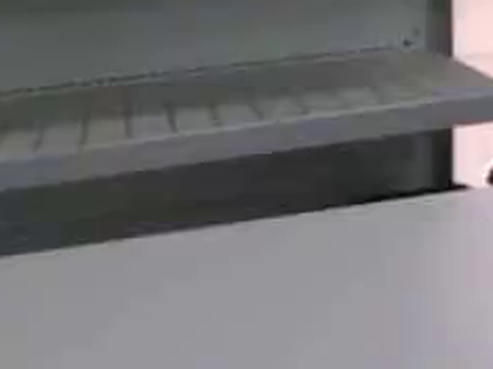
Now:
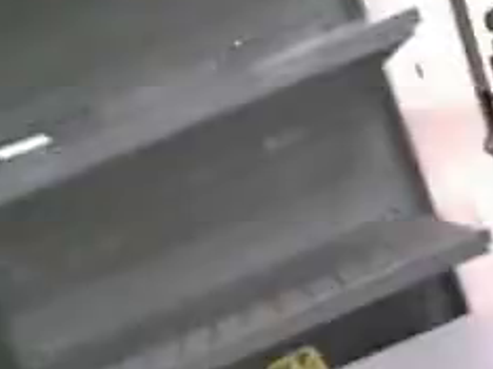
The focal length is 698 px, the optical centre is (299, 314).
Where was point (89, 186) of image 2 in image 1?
out of view
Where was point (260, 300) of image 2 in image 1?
[233, 99]
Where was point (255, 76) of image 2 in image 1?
out of view
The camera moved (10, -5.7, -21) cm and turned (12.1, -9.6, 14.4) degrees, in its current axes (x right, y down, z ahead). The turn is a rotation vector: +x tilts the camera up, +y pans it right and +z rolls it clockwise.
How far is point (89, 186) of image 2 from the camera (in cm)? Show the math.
In image 1: out of view, so can't triangulate
Estimated depth ≈ 138.2 cm
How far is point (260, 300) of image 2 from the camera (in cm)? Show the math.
In image 1: (233, 99)
Lens distortion: small
Without the rotation = (233, 99) rotated by (-12.1, 9.6, -14.4) degrees = (319, 260)
Parallax in x = 319 - 260 = 59 px
Pixels from centre = 319 - 299 = 20 px
Depth = (focal length * move right - pixels from centre * move ahead) / parallax = (698 * 10 - 20 * (-21)) / 59 = (6980 - (-420)) / 59 = 7400 / 59 = 125.4 cm
